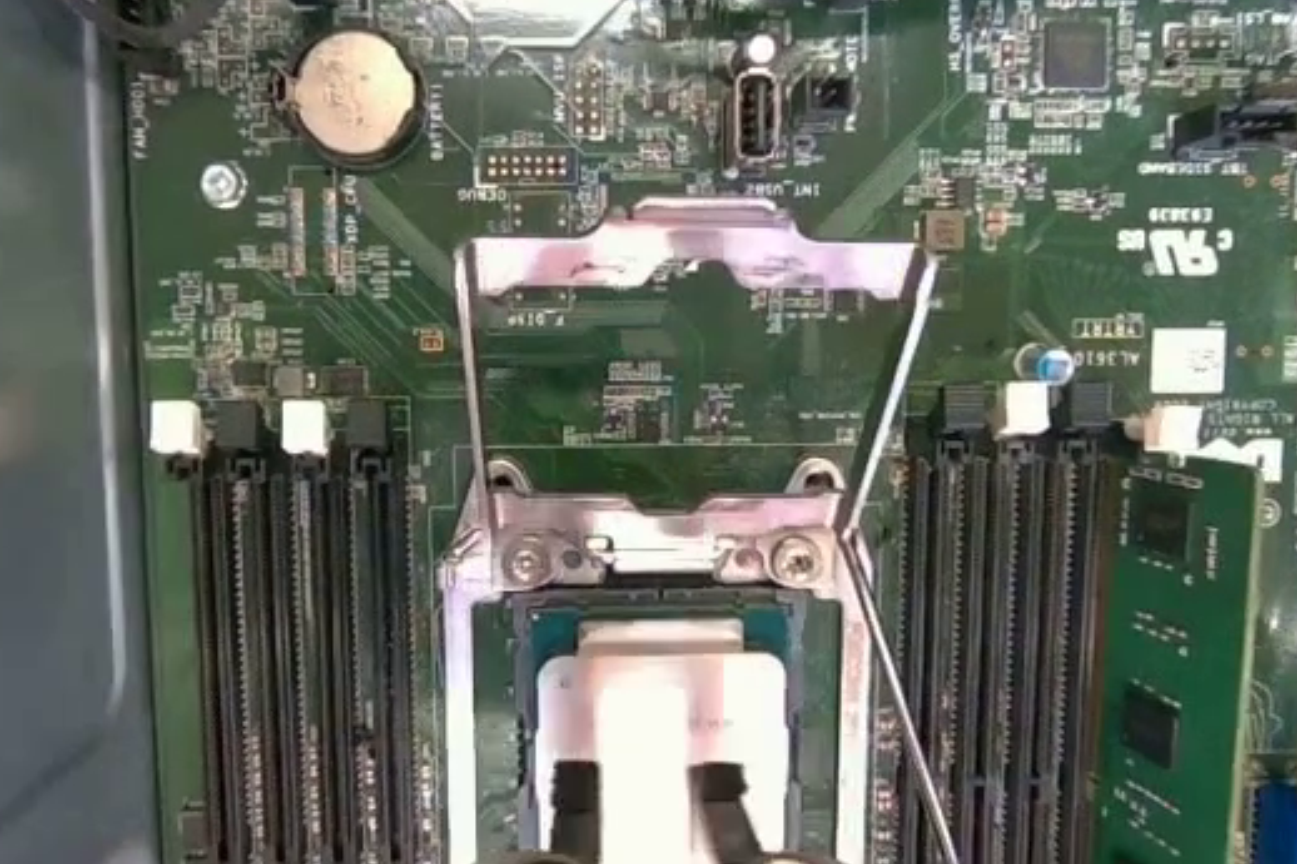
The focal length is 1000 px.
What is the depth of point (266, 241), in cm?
17.0
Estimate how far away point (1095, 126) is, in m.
0.171
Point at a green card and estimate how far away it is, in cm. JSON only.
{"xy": [1168, 684], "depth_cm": 15.8}
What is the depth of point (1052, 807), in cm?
17.9
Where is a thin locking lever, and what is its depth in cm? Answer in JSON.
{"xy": [905, 712], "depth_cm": 17.8}
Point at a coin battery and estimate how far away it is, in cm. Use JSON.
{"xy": [359, 88], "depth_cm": 16.2}
